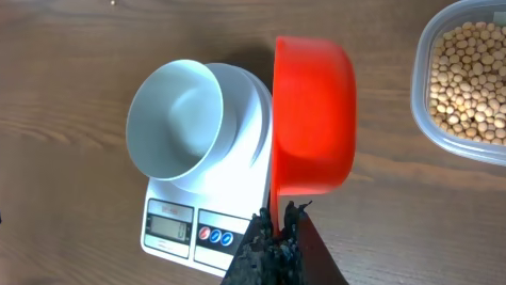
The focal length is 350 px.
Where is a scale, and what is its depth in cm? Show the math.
Location: (199, 211)
Edge pixels: (174, 261), (261, 83)
Size in the image = sqrt((261 - 174)^2 + (261 - 83)^2) = 198 px
True size ≈ 21.5 cm
Distance = focal length * true size / size in the image = 350 * 21.5 / 198 = 38.0 cm
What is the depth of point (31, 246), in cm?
50.6
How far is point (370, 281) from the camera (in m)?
0.299
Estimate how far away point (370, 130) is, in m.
0.331
